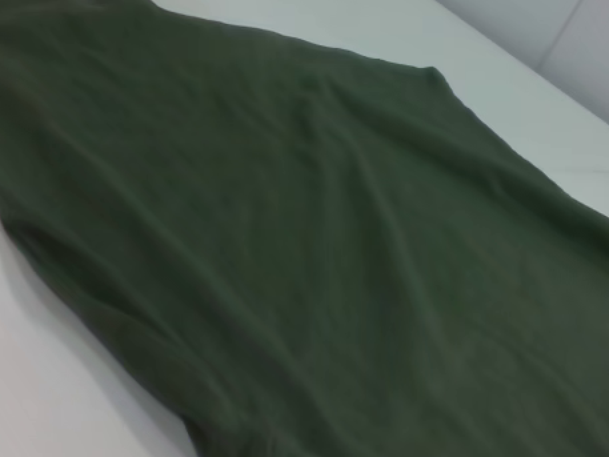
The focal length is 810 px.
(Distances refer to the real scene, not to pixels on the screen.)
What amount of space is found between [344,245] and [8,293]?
193 mm

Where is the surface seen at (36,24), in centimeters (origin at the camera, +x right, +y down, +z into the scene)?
(-17.0, -13.0, 51.3)

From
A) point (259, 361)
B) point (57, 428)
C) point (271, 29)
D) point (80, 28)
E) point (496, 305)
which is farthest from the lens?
point (271, 29)

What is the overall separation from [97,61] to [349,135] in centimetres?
18.3

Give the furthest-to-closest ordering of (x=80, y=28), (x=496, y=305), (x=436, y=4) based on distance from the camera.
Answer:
(x=436, y=4), (x=80, y=28), (x=496, y=305)

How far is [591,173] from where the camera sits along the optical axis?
2.553 ft

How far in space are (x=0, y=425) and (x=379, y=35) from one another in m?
0.698

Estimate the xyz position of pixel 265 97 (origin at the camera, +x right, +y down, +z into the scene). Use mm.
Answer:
(-28, -94, 579)

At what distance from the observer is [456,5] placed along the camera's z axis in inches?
46.26

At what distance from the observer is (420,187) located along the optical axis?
56.7cm

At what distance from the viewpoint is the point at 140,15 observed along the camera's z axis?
1.952 feet

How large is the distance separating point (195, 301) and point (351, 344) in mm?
77

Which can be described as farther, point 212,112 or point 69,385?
point 212,112

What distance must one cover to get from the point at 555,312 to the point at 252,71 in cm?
27.9

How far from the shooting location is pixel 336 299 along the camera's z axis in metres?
0.402

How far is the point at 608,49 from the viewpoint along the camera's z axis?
102.5cm

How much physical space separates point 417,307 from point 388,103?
29.1 cm

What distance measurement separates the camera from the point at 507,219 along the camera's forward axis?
1.913 ft

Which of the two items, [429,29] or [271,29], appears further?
[429,29]

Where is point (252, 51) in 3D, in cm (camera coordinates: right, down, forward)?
(-4.1, -14.1, 64.4)

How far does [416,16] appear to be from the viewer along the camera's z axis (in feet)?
3.383

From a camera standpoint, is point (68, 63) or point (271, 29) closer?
point (68, 63)

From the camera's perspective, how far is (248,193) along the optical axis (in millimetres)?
453
